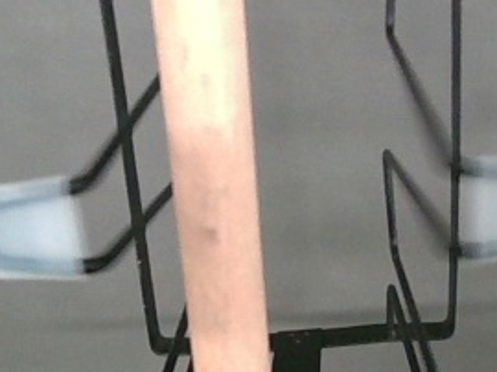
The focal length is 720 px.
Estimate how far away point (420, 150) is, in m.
0.425
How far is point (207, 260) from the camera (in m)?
0.115
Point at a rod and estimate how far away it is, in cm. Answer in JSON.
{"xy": [201, 120], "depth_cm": 10.8}
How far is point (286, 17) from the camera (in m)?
0.404
